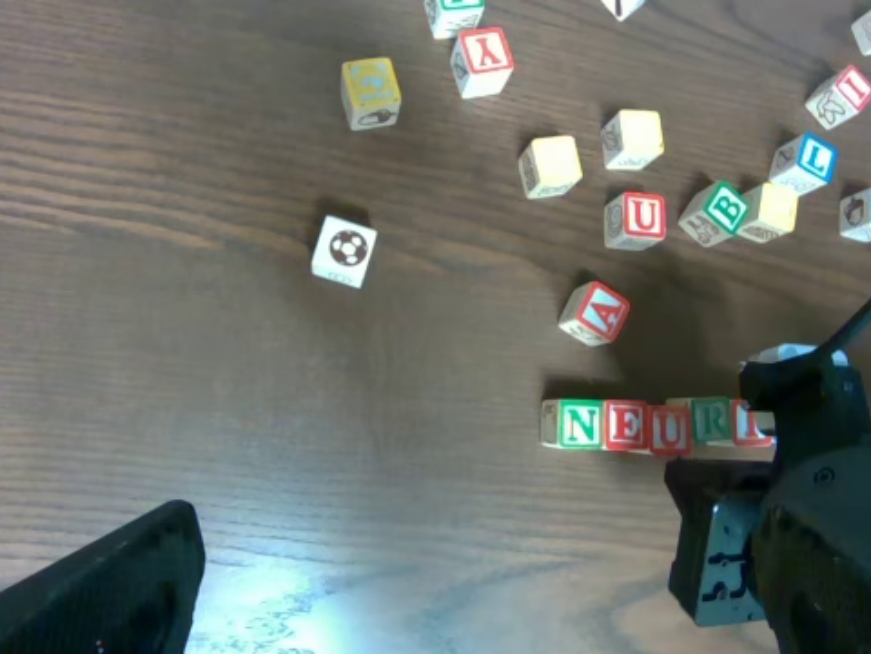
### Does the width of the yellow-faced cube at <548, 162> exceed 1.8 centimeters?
Yes.

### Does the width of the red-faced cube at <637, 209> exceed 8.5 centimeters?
No.

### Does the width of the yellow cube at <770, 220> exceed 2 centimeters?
Yes.

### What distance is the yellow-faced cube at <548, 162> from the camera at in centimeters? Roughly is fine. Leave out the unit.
38

